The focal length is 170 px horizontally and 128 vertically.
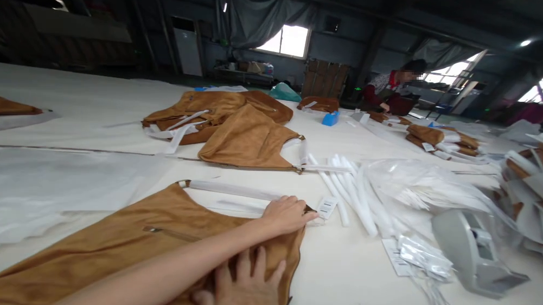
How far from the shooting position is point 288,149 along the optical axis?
2.605 ft

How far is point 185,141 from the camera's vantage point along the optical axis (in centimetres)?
77.1

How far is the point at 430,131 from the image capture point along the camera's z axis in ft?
2.98

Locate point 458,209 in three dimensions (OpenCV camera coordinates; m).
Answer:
(0.486, 0.200, 0.352)

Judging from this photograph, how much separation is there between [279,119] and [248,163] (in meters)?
0.56

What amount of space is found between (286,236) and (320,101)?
1591mm

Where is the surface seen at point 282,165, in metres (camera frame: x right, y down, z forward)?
(0.042, 0.060, 0.623)

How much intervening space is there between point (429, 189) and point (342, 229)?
0.30m

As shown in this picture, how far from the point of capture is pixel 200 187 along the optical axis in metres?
0.54

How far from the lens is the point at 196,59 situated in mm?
5412

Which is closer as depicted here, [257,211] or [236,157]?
[257,211]

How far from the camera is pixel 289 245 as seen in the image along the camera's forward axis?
345mm

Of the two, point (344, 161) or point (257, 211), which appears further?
point (344, 161)

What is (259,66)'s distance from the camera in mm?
5473

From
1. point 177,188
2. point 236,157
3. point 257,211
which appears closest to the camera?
point 257,211

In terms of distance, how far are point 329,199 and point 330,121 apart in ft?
2.90

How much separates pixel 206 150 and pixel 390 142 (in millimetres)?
951

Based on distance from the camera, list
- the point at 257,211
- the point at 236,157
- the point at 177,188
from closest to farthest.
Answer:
the point at 257,211
the point at 177,188
the point at 236,157

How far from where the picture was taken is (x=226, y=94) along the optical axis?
0.94m

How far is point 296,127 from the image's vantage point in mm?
1062

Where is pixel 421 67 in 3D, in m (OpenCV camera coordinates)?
(1.272, -0.979, 1.291)

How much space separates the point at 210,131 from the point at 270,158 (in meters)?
0.30

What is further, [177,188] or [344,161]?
[344,161]
